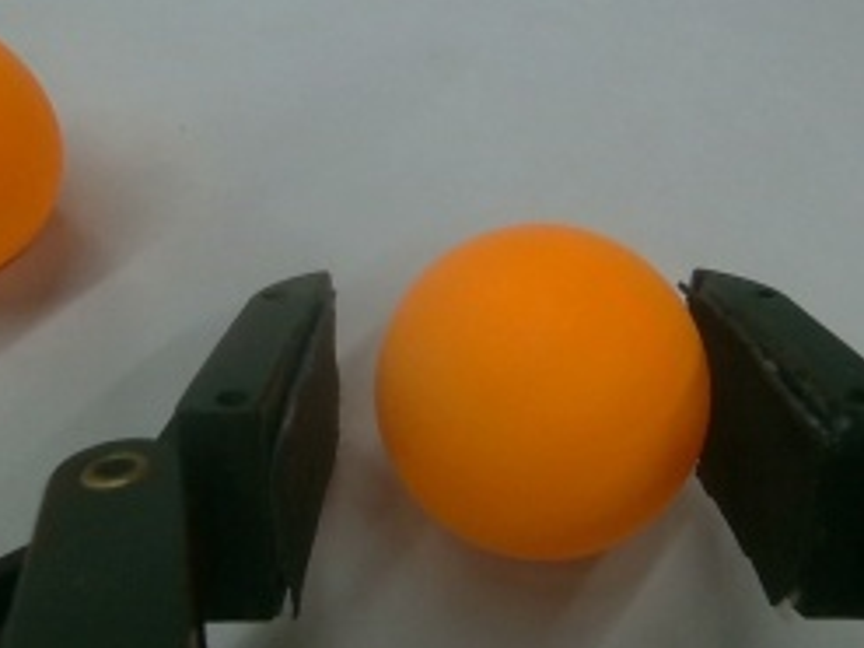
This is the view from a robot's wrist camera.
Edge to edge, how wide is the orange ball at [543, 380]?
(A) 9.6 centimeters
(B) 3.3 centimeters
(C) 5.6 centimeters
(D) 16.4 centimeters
B
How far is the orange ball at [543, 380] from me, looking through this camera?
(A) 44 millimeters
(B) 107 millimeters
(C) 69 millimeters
C
